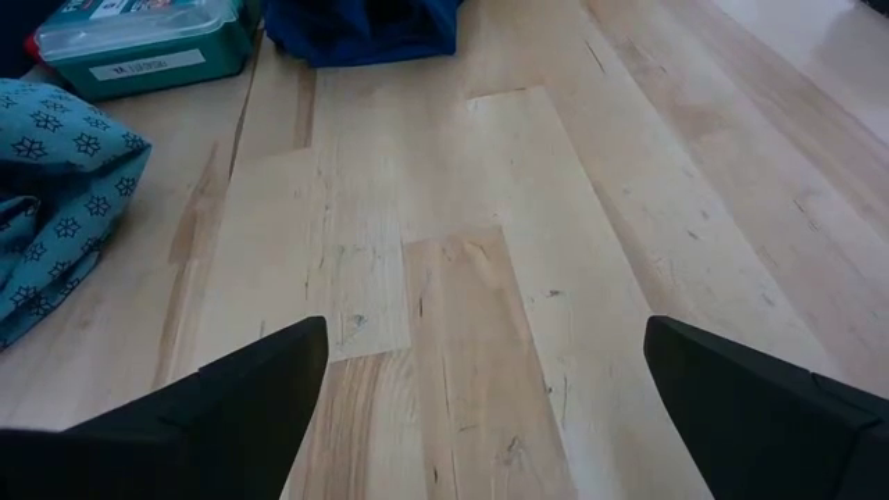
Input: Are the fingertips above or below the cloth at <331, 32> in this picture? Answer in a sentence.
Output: In the picture, the fingertips are below the cloth at <331, 32>.
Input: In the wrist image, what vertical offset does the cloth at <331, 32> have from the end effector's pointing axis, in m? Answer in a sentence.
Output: Move 0.090 metres up.
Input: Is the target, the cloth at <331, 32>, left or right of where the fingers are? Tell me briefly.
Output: Left, no doubt.
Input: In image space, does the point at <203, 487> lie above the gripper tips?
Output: No.
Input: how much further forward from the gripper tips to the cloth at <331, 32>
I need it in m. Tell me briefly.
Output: Looks like 0.212 metres.
